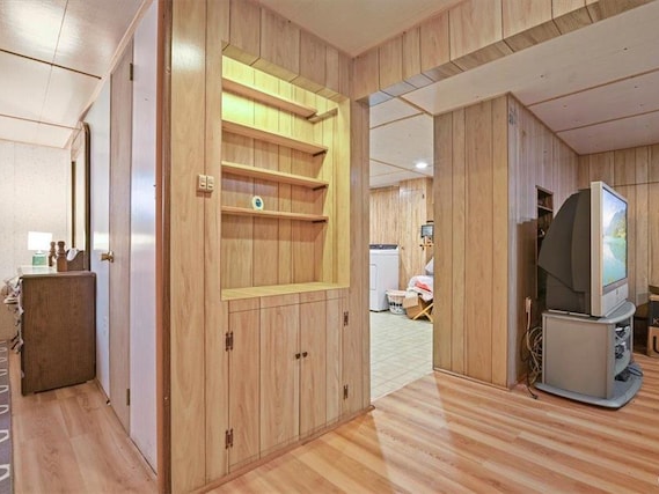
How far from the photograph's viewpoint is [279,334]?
205 centimetres

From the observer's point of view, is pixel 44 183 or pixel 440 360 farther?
pixel 44 183

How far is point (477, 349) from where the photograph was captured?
3180mm

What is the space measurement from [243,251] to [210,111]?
34.2 inches

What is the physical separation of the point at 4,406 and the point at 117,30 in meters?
2.74

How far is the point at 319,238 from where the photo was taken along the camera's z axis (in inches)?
105

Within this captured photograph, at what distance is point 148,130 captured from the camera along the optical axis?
184 cm

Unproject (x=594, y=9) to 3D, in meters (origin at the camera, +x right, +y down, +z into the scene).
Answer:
(1.15, -1.03, 1.56)

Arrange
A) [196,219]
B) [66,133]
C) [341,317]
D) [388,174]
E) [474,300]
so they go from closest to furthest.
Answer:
1. [196,219]
2. [341,317]
3. [474,300]
4. [66,133]
5. [388,174]

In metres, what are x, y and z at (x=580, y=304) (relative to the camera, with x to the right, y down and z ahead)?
(2.04, 0.47, 2.92)

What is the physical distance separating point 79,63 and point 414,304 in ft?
16.6

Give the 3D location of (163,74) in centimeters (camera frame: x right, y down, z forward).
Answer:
(-76, -79, 165)

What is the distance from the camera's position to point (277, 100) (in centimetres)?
239

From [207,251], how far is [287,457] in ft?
4.06

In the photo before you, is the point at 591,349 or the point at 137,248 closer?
the point at 137,248

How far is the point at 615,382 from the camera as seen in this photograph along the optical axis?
9.88 feet

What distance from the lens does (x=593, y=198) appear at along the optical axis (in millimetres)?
2812

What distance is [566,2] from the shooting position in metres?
1.60

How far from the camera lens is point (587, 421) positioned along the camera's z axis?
8.12ft

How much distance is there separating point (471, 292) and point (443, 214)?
779 millimetres

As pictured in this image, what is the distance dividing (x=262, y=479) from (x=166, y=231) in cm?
132

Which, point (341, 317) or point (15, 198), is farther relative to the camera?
point (15, 198)

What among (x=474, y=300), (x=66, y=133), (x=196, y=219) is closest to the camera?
(x=196, y=219)
